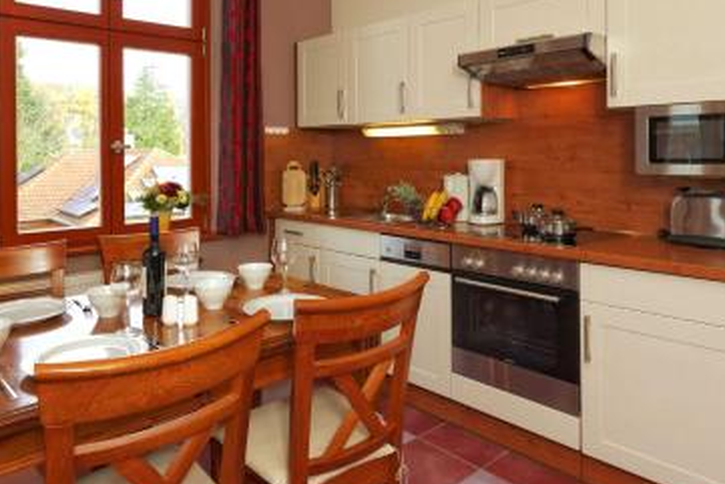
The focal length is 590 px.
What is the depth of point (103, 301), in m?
1.80
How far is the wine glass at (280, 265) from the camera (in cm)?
209.2
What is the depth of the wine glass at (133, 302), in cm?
184.1
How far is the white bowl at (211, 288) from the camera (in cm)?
186.8
